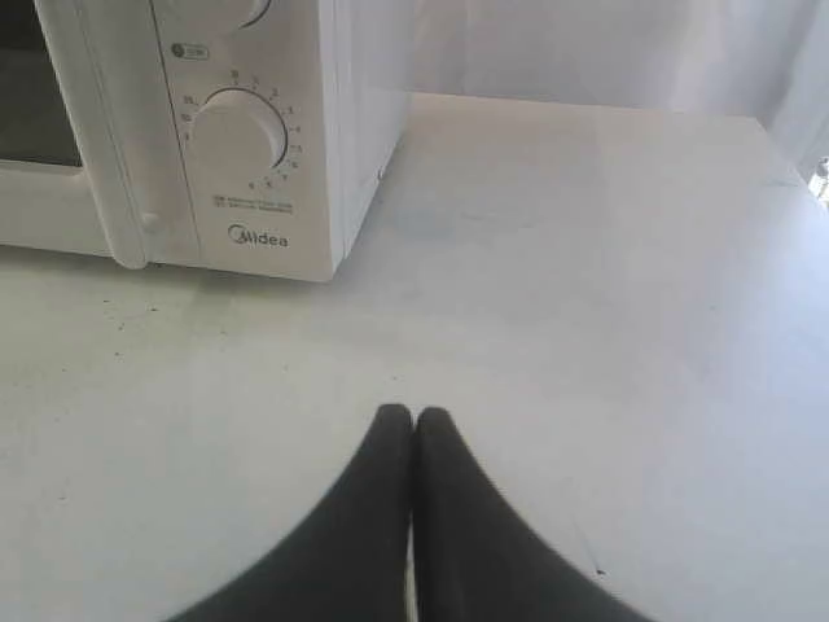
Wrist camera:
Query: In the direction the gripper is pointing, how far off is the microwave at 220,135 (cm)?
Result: about 22.4 cm
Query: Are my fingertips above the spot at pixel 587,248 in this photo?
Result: no
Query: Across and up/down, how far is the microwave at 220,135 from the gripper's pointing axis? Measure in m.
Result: left 0.093 m / up 0.029 m
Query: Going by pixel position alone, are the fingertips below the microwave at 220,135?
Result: yes
